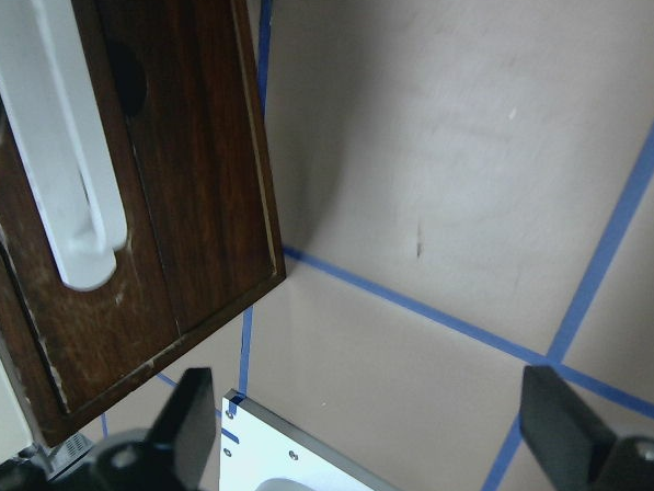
To get the handle at pixel column 29, row 30 straight ahead of the gripper, up or down in its camera view?
Options: down | up
up
Sideways, where's the handle at pixel column 29, row 30 compared to the fingertips?
Options: right: 13.7 cm | left: 13.7 cm
left: 13.7 cm
Would the gripper still be short of the handle at pixel column 29, row 30 after advancing 4 cm in the direction it points?
Options: No | Yes
Yes
